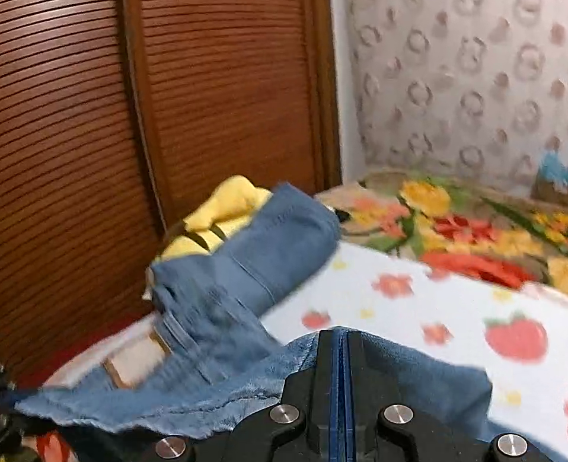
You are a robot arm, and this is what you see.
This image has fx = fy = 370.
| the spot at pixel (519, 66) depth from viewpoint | 1538 millimetres |
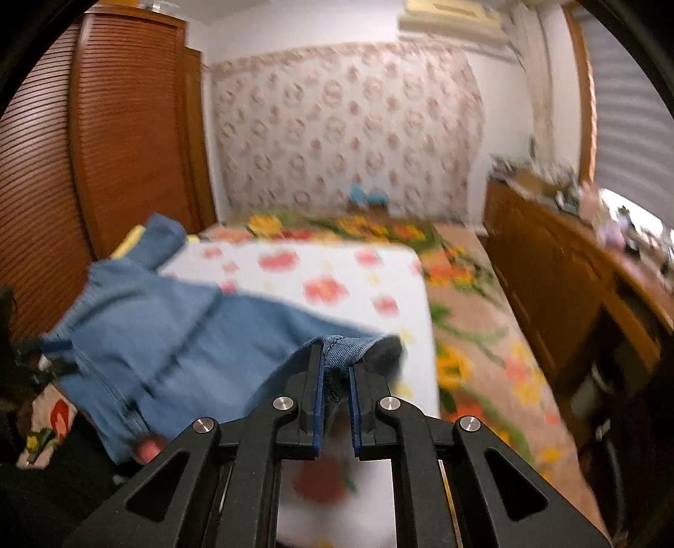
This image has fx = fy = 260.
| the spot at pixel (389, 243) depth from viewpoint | 1322 millimetres |
